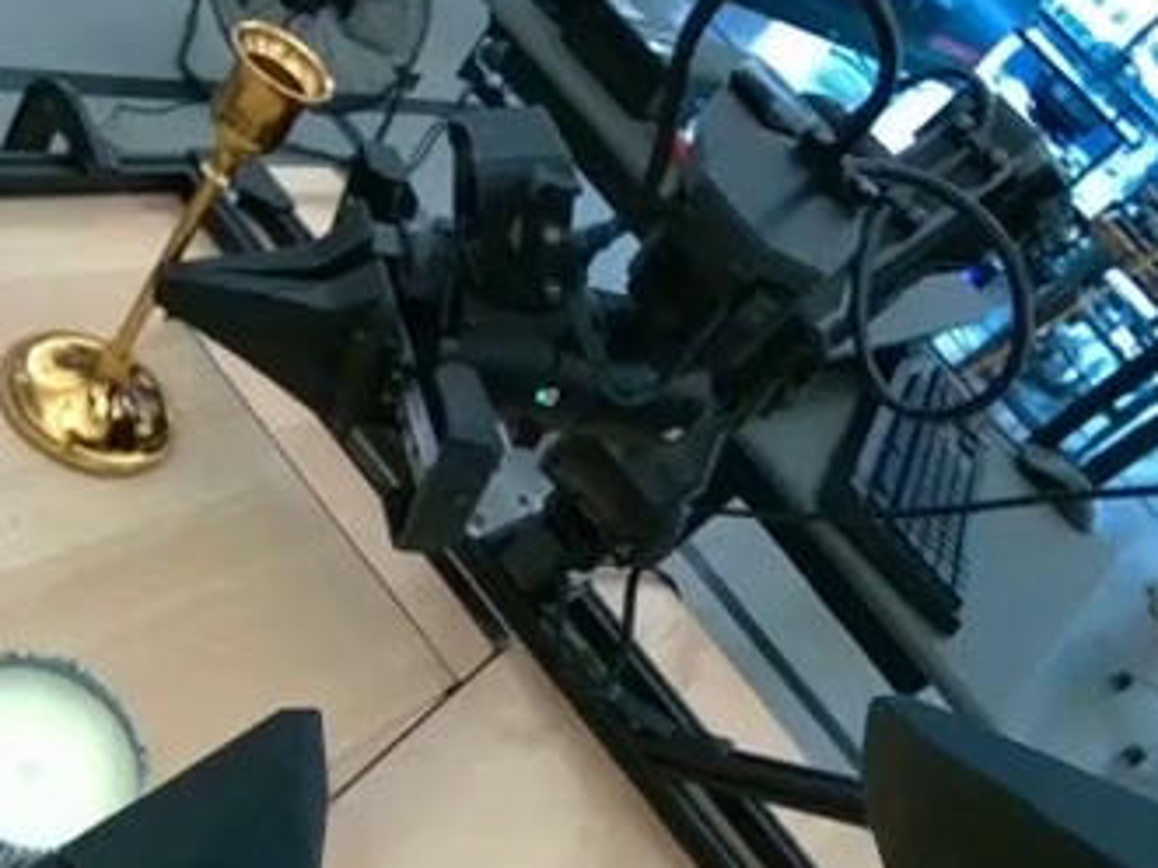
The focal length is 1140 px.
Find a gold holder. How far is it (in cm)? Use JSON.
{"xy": [75, 390], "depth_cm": 41.5}
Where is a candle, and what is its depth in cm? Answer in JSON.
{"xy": [22, 754], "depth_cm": 29.5}
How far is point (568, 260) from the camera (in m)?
0.376
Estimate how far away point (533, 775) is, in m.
0.674
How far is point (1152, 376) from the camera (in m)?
3.293
